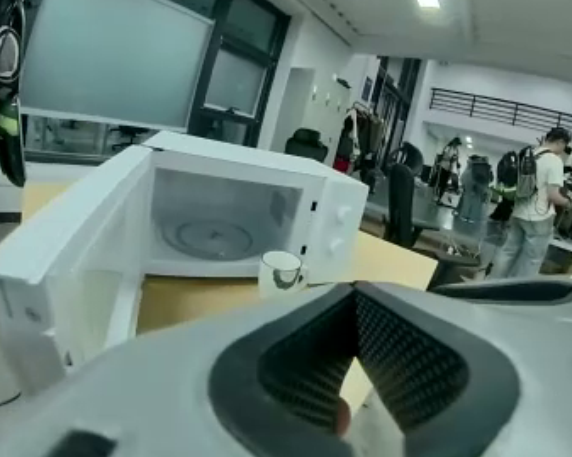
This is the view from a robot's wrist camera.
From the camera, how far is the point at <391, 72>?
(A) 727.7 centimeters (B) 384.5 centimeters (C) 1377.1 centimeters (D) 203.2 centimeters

B

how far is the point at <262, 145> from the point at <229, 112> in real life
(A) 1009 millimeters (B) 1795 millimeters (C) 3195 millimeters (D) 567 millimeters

D

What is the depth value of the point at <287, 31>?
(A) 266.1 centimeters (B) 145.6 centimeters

A

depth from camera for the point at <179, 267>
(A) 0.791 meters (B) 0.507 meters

B

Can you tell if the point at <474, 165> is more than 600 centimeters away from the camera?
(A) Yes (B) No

B

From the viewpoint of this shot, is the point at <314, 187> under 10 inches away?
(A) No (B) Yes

A

